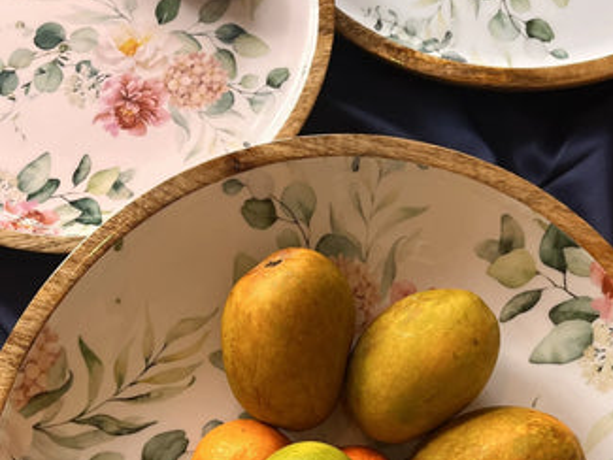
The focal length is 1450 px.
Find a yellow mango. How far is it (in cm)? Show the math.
Position in the image: (421, 362)
Edge pixels: (359, 425), (483, 302)
Apparent span = √((483 - 359)² + (425 - 302)²) = 175 px
True span ≈ 9.0 cm
Depth = focal length × true span / apparent span = 1450 × 9.0 / 175 = 74.6 cm
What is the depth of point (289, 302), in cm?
73.4
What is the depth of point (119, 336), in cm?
78.1
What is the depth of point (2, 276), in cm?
87.9
